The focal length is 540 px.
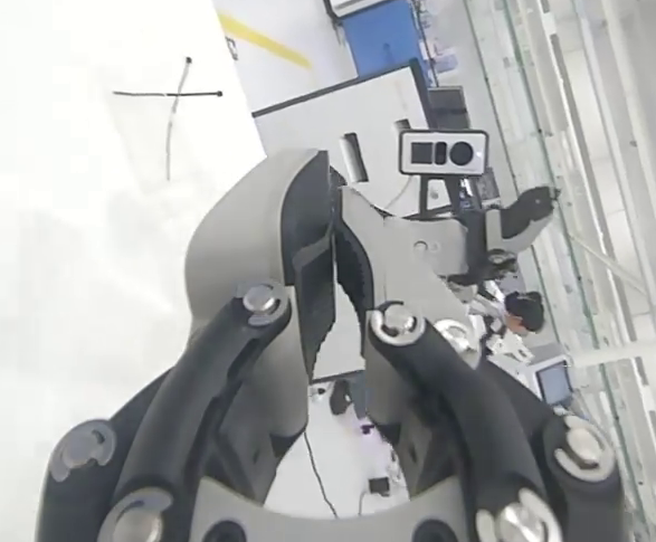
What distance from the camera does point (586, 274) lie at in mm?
5155

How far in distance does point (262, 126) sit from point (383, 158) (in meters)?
0.305

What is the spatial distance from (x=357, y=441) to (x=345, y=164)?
209.5cm

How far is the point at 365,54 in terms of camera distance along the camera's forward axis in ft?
14.445

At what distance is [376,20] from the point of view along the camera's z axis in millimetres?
4274

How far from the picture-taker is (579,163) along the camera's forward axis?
15.897 ft

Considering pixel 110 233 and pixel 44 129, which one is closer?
pixel 44 129

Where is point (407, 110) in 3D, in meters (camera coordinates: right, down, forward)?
(0.177, -0.357, 1.064)

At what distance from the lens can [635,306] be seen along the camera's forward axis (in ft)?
16.568

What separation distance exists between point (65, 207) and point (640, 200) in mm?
5280

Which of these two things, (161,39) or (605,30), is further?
(605,30)

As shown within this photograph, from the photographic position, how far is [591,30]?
4.245 m

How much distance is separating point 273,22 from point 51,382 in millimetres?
2849

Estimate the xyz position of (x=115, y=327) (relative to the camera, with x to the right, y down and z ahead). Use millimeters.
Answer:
(-126, 32, 307)

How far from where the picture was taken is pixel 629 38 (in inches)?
161.98

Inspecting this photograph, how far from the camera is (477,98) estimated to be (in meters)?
4.933

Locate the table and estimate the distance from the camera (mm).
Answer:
(171, 100), 418 mm

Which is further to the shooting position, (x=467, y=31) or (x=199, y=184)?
(x=467, y=31)
